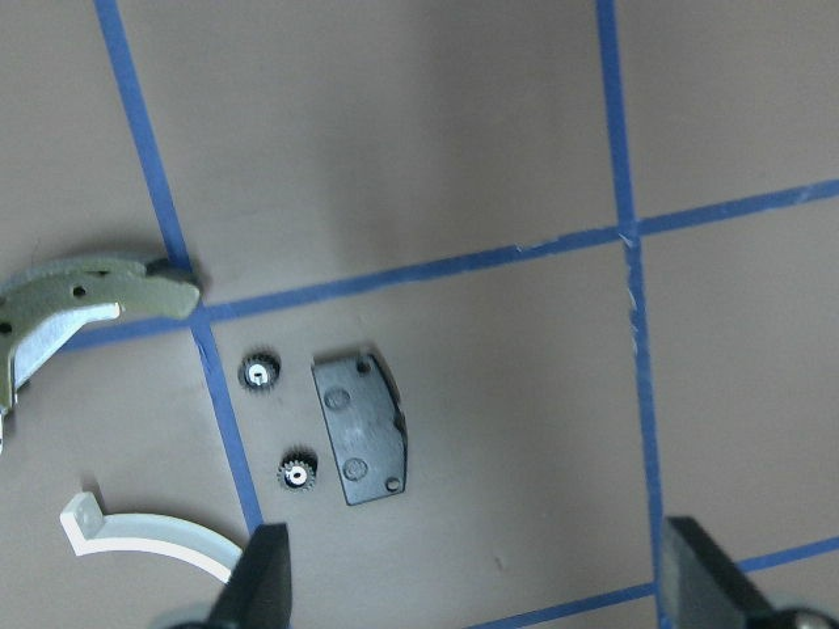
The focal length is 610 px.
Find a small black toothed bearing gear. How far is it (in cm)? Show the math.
Pixel: (260, 367)
Opposite edges: (239, 372), (279, 372)
Size in the image = 279 - 239 = 40 px
Real size ≈ 2.5 cm
Distance = focal length * real size / size in the image = 610 * 2.5 / 40 = 38.1 cm
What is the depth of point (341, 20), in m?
0.341
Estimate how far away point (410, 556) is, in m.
0.432
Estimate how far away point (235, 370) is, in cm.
38.5
